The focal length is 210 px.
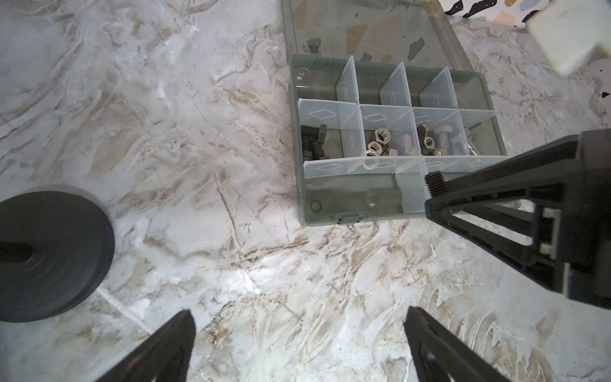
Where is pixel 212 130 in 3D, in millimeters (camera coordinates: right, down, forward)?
(-113, -80, 271)

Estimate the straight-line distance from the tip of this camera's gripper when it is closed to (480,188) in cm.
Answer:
13.3

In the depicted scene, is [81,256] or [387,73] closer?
[81,256]

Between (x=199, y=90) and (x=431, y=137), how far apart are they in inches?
13.16

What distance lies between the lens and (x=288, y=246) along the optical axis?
25.9 centimetres

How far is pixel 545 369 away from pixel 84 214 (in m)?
0.597

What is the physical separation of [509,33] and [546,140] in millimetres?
221

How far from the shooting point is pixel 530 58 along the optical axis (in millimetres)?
434

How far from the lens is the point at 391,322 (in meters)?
0.265

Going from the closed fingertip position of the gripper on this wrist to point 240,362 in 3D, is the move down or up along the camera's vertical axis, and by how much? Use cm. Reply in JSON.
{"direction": "down", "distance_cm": 11.0}

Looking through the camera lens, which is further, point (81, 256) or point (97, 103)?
point (97, 103)

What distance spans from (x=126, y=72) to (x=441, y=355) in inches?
14.94

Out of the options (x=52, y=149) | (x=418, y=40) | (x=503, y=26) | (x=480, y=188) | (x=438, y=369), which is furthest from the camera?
(x=503, y=26)

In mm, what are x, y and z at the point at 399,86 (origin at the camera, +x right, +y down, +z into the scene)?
(132, -140, 288)

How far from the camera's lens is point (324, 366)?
9.44 inches

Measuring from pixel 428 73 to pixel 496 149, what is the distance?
0.141 m

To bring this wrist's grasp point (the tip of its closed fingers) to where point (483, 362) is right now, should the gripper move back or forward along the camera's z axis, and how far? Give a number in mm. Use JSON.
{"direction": "back", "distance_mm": 32}

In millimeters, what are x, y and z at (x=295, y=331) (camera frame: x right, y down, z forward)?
(-7, 141, 241)

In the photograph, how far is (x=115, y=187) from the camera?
0.236 meters

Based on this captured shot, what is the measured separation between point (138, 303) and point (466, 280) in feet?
1.328

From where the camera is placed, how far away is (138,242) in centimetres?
22.9

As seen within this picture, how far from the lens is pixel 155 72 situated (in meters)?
0.272

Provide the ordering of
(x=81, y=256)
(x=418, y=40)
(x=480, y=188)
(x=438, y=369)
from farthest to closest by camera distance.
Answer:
1. (x=418, y=40)
2. (x=81, y=256)
3. (x=480, y=188)
4. (x=438, y=369)

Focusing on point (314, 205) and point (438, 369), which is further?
point (314, 205)

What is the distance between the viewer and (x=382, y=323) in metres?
0.263

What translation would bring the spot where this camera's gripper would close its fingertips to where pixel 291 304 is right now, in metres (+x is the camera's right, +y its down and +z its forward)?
(-0.012, 0.064, 0.151)

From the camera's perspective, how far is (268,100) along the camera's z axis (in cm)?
29.5
